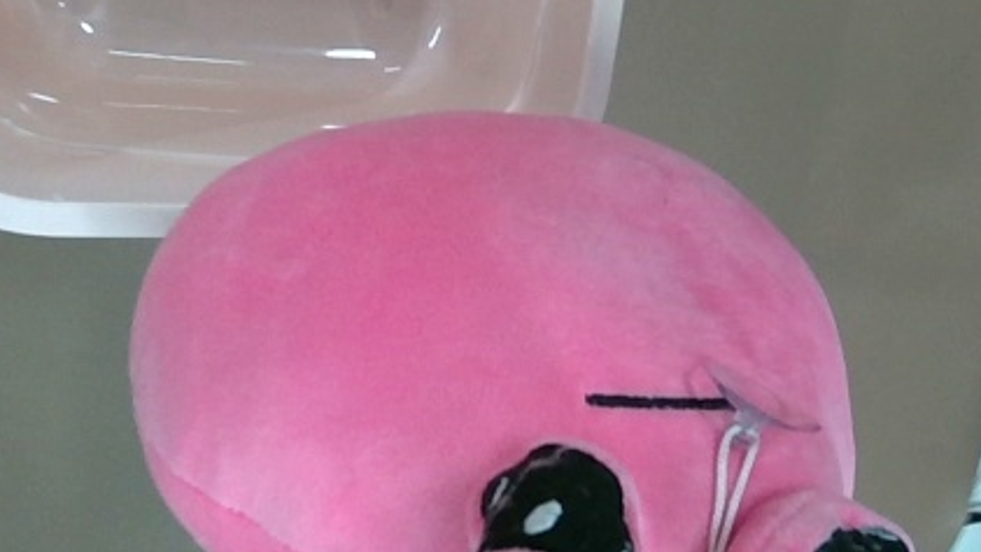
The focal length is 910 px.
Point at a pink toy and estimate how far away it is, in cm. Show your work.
Position in the image: (481, 376)
Edges: (184, 524), (846, 409)
Span in the image = sqrt((846 - 184)**2 + (524 - 409)**2) = 672 px
True span ~ 14.1 cm
Depth = focal length * true span / span in the image = 910 * 14.1 / 672 = 19.1 cm
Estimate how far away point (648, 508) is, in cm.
16.4
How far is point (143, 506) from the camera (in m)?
0.47
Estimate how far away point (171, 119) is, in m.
0.39
